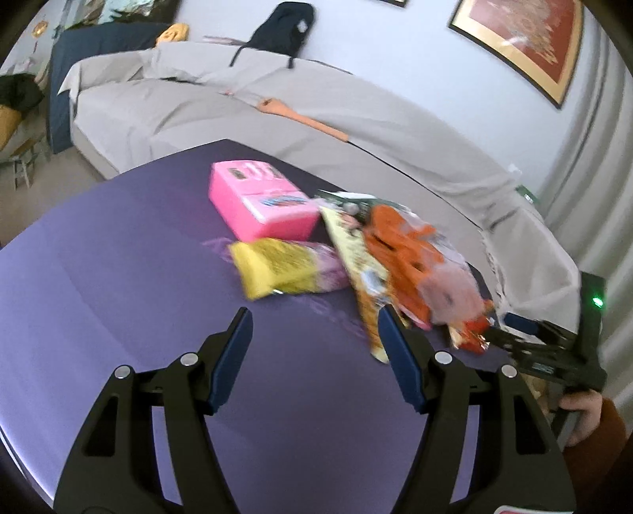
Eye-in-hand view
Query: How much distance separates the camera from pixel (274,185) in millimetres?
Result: Pixel (274,185) sits about 238 mm away.
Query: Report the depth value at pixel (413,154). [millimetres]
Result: It's roughly 841 mm from the lens.
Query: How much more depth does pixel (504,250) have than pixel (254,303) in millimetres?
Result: It's 434 mm farther away.
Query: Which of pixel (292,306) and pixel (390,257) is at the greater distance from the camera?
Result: I'd go with pixel (390,257).
